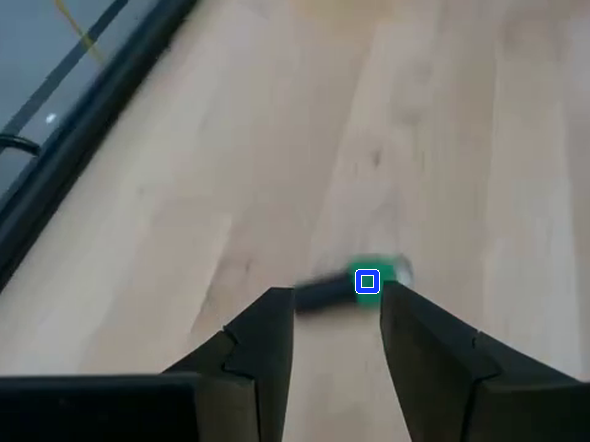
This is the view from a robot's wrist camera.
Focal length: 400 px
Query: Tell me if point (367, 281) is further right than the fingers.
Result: yes
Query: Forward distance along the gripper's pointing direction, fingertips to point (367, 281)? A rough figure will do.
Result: 8cm
